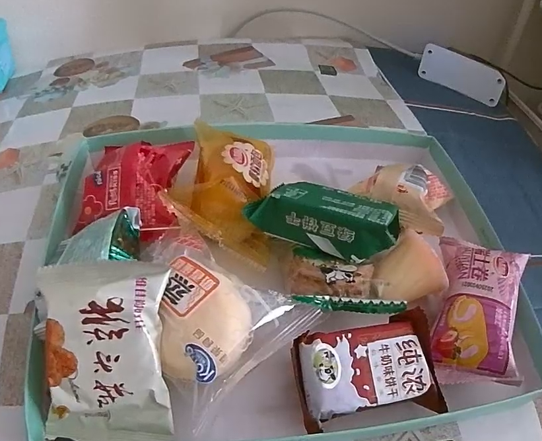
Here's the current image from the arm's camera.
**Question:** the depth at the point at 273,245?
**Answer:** Estimated at 24.2 centimeters.

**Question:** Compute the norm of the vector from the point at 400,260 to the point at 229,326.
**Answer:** It comes to 10.9 centimeters.

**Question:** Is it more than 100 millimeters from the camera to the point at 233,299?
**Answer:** yes

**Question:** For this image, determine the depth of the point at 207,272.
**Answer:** Approximately 18.5 centimeters.

